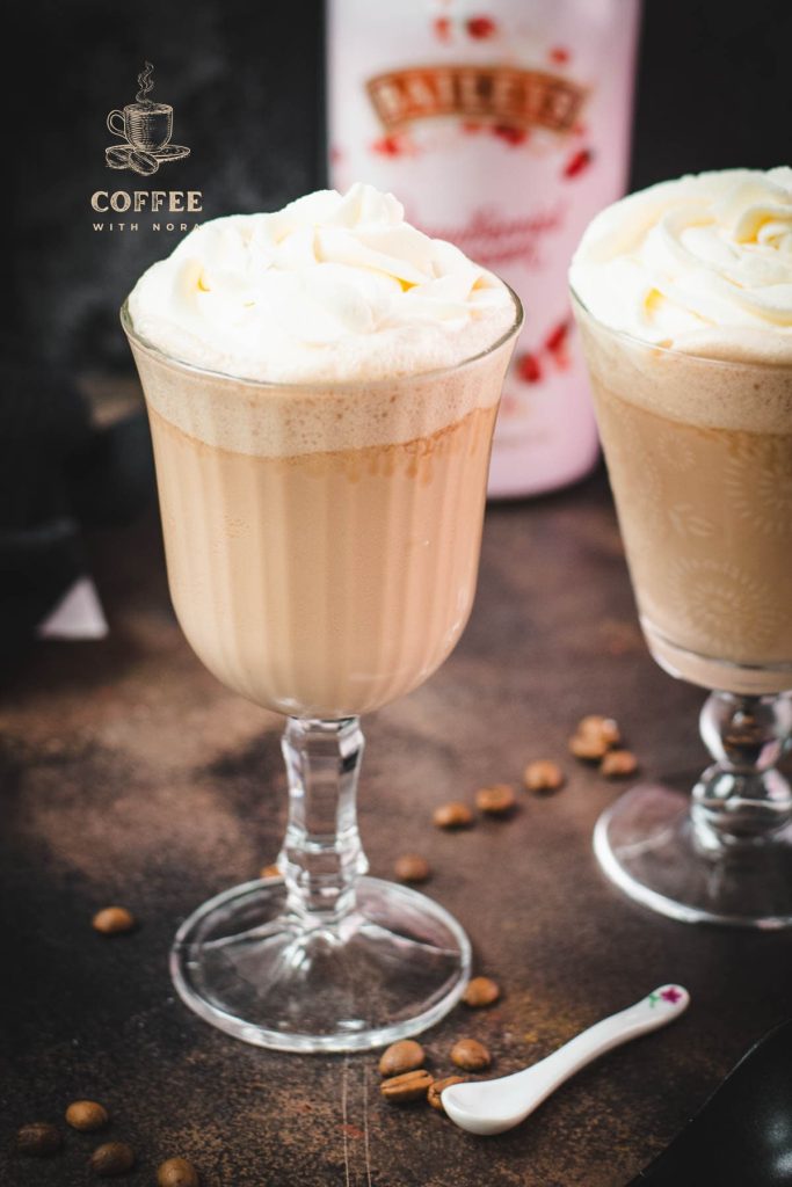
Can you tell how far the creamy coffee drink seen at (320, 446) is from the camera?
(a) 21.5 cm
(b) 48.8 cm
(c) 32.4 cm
b

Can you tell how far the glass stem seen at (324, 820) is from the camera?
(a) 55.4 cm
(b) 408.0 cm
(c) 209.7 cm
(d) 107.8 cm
a

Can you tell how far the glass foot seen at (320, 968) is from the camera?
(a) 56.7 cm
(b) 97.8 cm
a

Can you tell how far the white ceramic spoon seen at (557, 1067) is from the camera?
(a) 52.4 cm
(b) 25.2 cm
a

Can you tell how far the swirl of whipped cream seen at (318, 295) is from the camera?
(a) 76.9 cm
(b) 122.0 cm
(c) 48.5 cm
c

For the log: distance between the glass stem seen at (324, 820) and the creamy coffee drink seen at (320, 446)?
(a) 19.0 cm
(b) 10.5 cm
b

